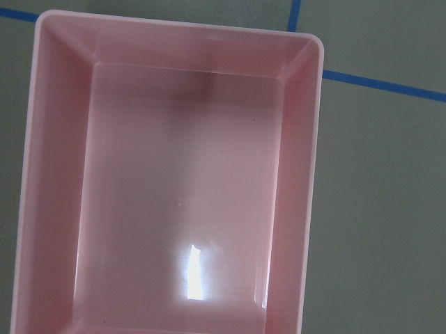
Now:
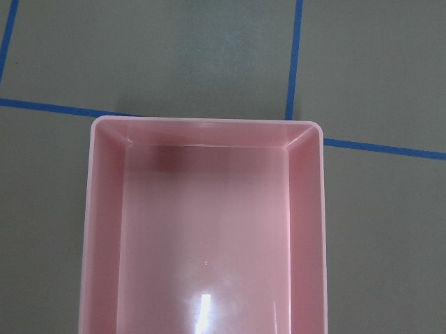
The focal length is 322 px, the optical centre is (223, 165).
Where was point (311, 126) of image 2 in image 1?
[309, 41]
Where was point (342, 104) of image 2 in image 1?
[355, 30]
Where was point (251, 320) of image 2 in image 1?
[226, 270]
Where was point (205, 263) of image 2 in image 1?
[179, 204]
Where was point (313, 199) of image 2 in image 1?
[306, 135]
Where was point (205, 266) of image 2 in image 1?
[178, 207]
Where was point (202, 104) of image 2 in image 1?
[186, 19]
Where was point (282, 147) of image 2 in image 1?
[277, 77]
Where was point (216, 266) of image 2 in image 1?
[190, 208]
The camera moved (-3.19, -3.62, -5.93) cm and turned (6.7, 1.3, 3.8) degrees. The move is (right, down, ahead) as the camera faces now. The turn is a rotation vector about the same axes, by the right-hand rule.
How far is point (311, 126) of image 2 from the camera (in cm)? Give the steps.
Same point in image 1: (309, 41)
Lens distortion: small
With the camera's turn undone = (309, 41) rotated by (-6.7, -1.3, -3.8) degrees = (291, 78)
Parallax in y = 78 - 126 = -48 px
Pixels from centre = 78 - 165 = -87 px
Depth = (focal length * move down - pixels from centre * move ahead) / parallax = (322 * (-3.62) - (-87) * (-5.93)) / (-48) = (-1165.64 - 515.91) / (-48) = -1681.55 / (-48) = 35.0 cm
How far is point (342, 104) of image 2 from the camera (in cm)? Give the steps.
Same point in image 1: (355, 30)
Lens distortion: small
With the camera's turn undone = (355, 30) rotated by (-6.7, -1.3, -3.8) degrees = (334, 66)
Parallax in y = 66 - 104 = -38 px
Pixels from centre = 66 - 165 = -99 px
Depth = (focal length * move down - pixels from centre * move ahead) / parallax = (322 * (-3.62) - (-99) * (-5.93)) / (-38) = (-1165.64 - 587.07) / (-38) = -1752.71 / (-38) = 46.1 cm
